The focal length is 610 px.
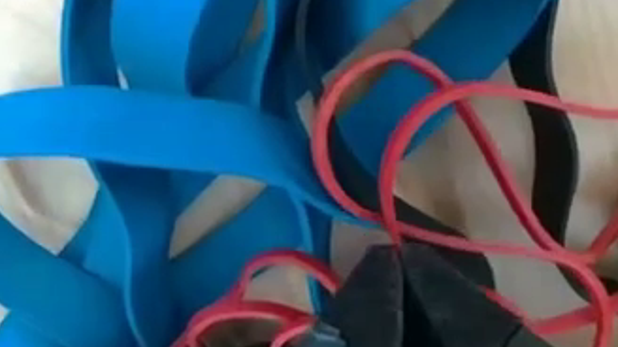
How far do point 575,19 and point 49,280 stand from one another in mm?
127

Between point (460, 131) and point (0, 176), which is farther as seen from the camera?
point (0, 176)

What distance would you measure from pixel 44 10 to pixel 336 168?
0.07 meters

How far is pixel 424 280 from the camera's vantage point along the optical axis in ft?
0.28

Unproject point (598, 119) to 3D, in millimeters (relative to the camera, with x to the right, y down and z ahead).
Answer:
(62, -11, 128)

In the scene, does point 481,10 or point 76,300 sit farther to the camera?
point 76,300

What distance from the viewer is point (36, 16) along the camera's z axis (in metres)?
0.14

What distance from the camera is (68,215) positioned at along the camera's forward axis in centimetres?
15.4

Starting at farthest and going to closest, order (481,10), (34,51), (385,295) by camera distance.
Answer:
(34,51)
(481,10)
(385,295)

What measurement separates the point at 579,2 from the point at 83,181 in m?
0.12

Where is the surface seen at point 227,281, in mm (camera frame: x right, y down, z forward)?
(-19, 25, 145)

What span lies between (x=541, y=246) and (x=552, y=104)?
30 millimetres

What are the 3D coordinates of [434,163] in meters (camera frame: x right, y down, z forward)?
(0.028, -0.002, 0.135)

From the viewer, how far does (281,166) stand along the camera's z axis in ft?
0.38

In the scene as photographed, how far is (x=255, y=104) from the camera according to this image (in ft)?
0.40

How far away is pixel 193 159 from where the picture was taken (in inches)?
4.41

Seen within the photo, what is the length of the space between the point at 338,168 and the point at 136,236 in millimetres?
45

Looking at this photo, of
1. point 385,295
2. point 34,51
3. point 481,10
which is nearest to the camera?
point 385,295

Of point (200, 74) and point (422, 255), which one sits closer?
point (422, 255)

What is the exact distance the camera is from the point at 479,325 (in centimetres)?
7.2

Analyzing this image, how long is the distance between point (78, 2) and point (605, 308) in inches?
4.76

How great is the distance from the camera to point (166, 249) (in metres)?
0.14

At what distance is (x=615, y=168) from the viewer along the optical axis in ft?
0.43
